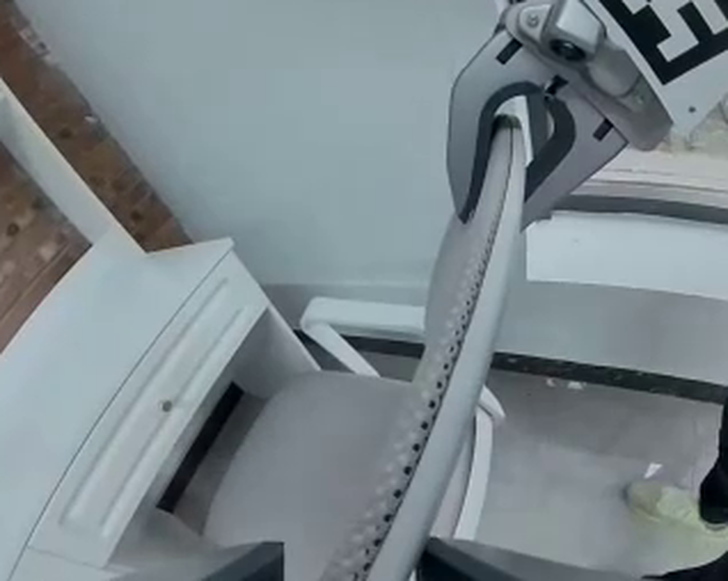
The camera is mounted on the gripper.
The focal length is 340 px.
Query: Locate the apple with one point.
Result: I don't see any apple in this image.
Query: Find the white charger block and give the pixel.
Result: I don't see a white charger block.
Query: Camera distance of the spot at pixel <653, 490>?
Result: About 64cm from the camera.
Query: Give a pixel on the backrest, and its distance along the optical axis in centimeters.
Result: <442, 371>, 11cm
